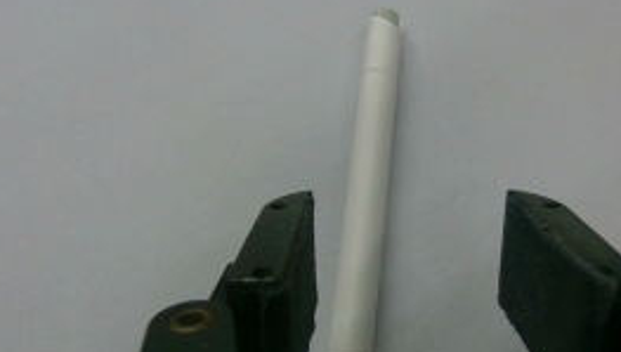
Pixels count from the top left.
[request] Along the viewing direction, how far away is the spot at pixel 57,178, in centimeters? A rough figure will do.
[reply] Roughly 21 cm.
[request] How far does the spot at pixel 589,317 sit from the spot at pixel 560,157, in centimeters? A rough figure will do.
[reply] Roughly 10 cm.
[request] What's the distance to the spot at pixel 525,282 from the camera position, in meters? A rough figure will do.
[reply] Roughly 0.09 m.
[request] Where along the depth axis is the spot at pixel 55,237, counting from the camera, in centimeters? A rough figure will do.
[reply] Roughly 20 cm.
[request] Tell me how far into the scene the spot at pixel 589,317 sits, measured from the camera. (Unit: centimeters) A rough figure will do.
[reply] Roughly 7 cm.
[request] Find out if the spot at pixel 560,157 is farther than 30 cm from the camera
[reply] No.
